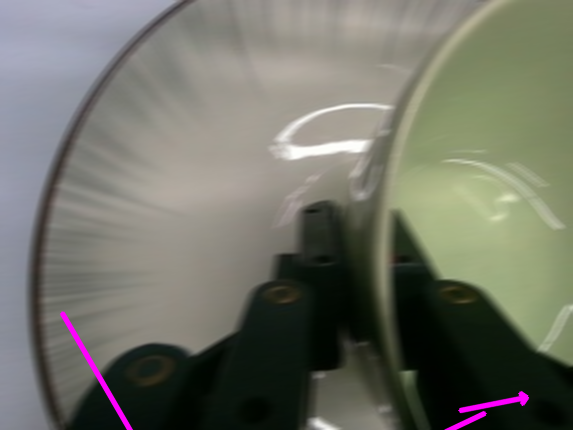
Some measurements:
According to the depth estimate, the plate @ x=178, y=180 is 11.4 centimetres from the camera.
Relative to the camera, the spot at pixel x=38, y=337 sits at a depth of 8.8 centimetres.
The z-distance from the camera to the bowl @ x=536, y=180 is 12.5 centimetres.
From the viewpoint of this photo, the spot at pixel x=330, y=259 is 8.2 centimetres away.
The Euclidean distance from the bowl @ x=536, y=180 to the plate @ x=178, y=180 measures 11.5 centimetres.
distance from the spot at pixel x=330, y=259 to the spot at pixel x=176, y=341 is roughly 5.6 centimetres
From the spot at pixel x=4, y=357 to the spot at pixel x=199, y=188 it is 6.6 centimetres.
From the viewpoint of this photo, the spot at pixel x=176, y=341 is 11.1 centimetres away.
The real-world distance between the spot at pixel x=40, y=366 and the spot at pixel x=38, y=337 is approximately 0.6 centimetres.
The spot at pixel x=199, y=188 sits 11.7 centimetres from the camera.
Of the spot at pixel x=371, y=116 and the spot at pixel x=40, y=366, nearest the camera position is the spot at pixel x=40, y=366.
